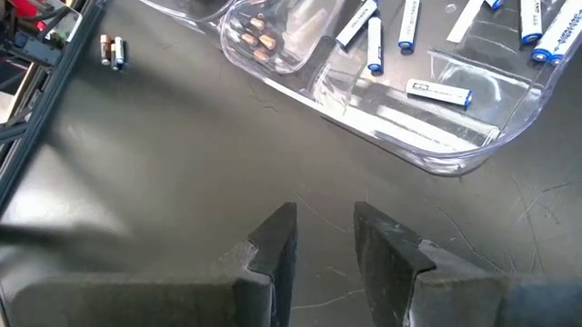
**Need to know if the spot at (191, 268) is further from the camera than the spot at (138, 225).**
No.

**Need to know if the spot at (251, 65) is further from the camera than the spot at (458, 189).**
Yes.

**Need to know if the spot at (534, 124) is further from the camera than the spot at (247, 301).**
Yes.

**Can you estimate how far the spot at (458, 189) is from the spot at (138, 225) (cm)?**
Roughly 33.7 centimeters.

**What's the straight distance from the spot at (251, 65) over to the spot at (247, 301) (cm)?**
Roughly 29.4 centimeters.

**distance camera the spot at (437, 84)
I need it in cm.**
Roughly 20.9 centimeters.

